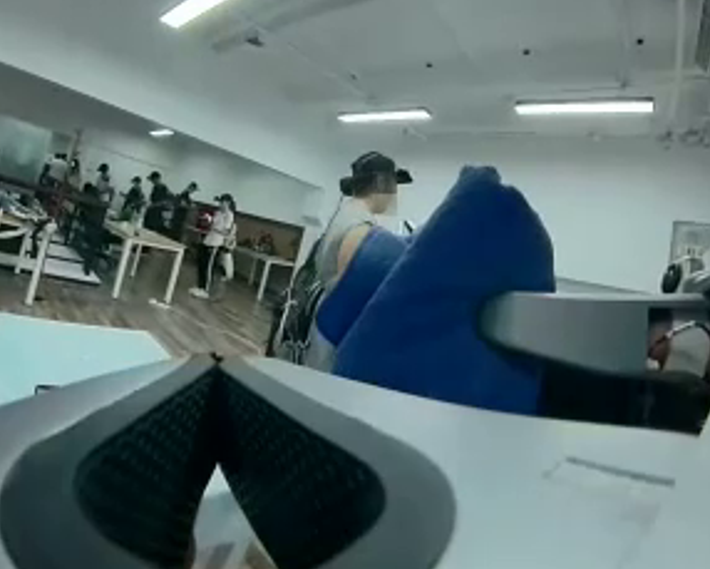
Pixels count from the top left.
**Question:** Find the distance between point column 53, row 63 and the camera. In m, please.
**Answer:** 2.492 metres

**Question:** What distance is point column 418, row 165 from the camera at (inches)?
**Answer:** 212.8 inches

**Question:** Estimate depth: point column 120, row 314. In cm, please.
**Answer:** 318.2 centimetres

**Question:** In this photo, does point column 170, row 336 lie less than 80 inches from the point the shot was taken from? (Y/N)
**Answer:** N

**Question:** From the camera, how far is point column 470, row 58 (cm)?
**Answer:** 353.8 centimetres

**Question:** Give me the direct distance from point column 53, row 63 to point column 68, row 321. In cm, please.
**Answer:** 272.7 centimetres

